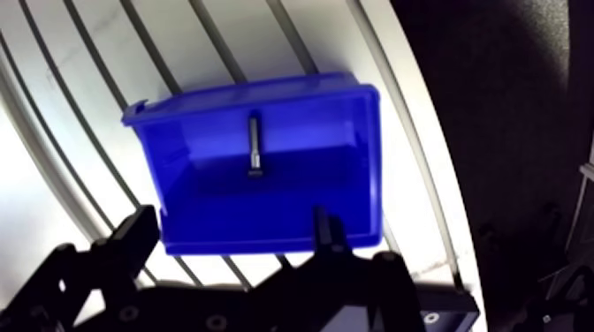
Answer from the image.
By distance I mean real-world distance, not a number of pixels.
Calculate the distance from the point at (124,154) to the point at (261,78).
Around 0.142 m.

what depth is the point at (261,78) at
Around 0.242 m.

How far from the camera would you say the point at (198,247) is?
Around 0.227 m.

